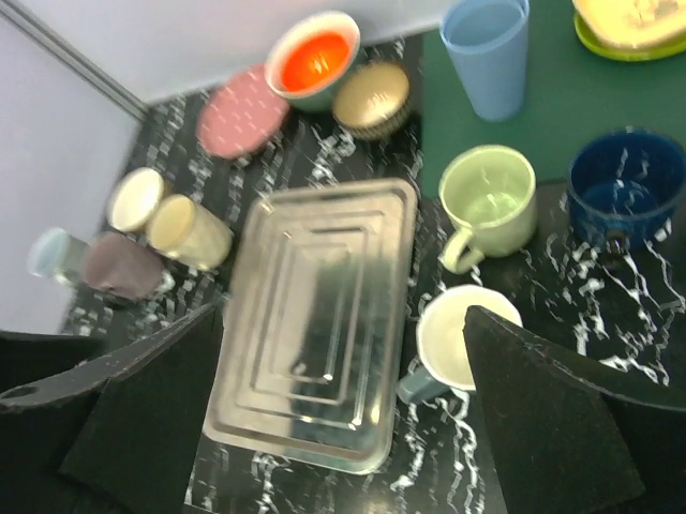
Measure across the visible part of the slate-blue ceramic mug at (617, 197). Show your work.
Physical size ≈ 10.8 cm
Edge pixels: (593, 246), (650, 132)
Size in pixels = √((650 − 593)² + (246 − 132)²) = 127 px
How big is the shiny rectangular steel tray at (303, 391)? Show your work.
Physical size ≈ 34.2 cm
Edge pixels: (293, 457), (342, 185)
Size in pixels = √((342 − 293)² + (457 − 185)²) = 276 px
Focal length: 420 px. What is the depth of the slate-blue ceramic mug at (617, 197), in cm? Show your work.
Depth = focal length × physical size / size in pixels = 420 × 10.8 / 127 = 35.7 cm
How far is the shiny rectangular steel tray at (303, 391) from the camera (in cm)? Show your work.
Depth = focal length × physical size / size in pixels = 420 × 34.2 / 276 = 52.0 cm
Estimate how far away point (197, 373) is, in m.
0.125
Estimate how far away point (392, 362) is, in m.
0.459
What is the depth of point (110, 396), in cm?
8.0
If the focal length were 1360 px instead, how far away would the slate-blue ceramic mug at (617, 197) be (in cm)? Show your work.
Depth = focal length × physical size / size in pixels = 1360 × 10.8 / 127 = 115.7 cm
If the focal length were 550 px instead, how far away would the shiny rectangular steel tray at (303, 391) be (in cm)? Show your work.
Depth = focal length × physical size / size in pixels = 550 × 34.2 / 276 = 68.2 cm
